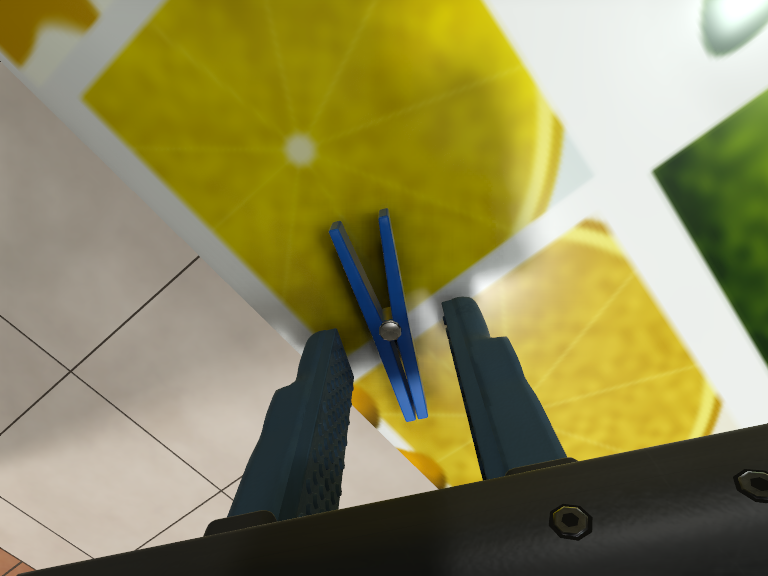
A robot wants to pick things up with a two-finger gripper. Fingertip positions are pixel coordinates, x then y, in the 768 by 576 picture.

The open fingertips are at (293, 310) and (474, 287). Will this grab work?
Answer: Yes

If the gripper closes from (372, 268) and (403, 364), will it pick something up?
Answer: No

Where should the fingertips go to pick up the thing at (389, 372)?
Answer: [[335, 327], [443, 309]]

